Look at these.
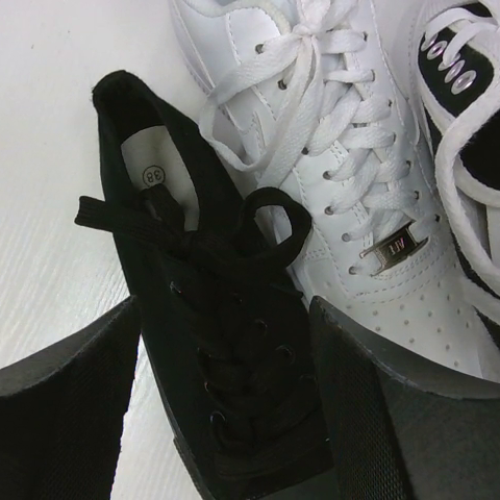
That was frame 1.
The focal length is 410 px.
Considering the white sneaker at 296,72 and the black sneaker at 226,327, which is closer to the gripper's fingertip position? black sneaker
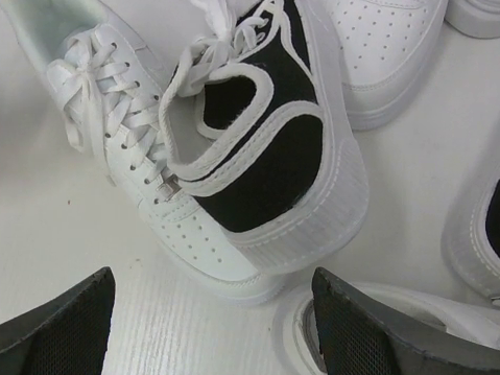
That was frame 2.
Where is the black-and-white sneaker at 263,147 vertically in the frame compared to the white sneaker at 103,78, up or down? down
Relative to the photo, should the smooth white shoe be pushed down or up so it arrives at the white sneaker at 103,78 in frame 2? down
